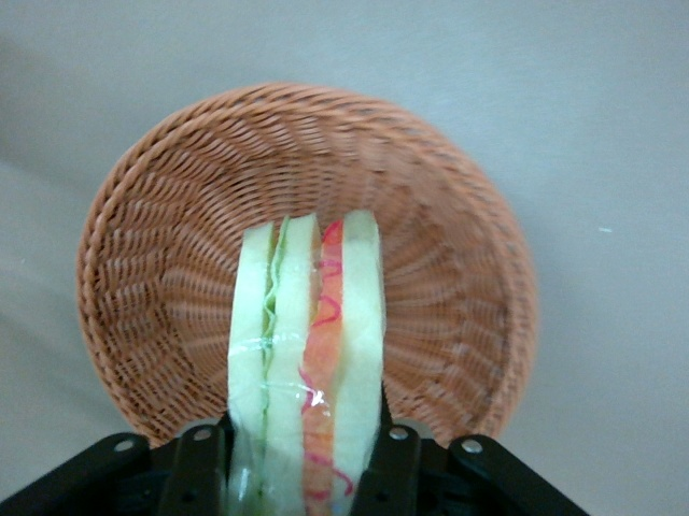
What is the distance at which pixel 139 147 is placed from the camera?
0.778 feet

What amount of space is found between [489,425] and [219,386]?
0.20m

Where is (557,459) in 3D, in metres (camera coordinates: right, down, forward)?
(0.169, 0.158, 0.333)

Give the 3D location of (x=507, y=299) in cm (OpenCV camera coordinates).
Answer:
(9.5, 2.1, 24.8)

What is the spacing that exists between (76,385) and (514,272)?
14.34 inches

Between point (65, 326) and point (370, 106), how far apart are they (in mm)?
305

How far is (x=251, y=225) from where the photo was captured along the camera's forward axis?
286 mm

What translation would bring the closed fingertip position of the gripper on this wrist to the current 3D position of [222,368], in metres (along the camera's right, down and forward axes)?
(-0.085, 0.029, 0.159)

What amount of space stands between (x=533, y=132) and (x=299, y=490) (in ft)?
0.82

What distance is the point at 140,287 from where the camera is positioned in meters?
0.30

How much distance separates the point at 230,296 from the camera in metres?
0.31

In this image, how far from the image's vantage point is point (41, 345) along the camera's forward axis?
35.0 cm

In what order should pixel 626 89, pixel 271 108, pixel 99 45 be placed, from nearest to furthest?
pixel 271 108 → pixel 626 89 → pixel 99 45

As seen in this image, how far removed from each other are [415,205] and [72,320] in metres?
0.29

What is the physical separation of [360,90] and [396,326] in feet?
0.53

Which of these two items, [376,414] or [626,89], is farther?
[626,89]

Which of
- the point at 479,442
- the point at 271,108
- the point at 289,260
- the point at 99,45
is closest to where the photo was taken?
the point at 479,442

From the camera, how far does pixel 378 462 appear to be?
9.9cm

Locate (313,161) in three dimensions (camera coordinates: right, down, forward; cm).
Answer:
(-2.2, -6.6, 27.2)

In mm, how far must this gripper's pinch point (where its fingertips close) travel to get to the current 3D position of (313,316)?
56

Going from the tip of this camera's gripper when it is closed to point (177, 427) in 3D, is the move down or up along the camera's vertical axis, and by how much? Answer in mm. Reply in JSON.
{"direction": "down", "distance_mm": 70}

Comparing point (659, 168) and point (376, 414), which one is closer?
point (376, 414)

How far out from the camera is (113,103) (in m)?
0.28

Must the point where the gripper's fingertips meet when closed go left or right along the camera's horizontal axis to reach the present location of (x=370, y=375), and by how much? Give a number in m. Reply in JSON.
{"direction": "right", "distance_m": 0.019}

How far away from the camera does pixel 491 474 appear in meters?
0.10

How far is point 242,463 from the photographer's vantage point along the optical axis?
0.362 feet
